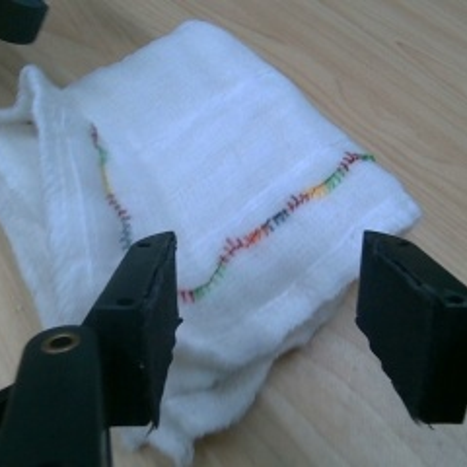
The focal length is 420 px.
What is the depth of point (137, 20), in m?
0.26
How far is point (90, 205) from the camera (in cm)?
11.4
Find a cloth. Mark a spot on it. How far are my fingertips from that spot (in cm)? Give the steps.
Where the fingertips would meet: at (266, 258), depth ≈ 11.2 cm
Cloth: at (183, 144), depth ≈ 16.0 cm
Forward = object depth - fingertip depth = 16.0 - 11.2 = 4.8 cm
Right of the fingertips ≈ -2.7 cm
Down from the fingertips ≈ -4.0 cm
Straight-line distance = sqrt(forward^2 + right^2 + down^2) = sqrt(4.8^2 + (-2.7)^2 + (-4.0)^2) = 6.8 cm
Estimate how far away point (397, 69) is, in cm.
24.9
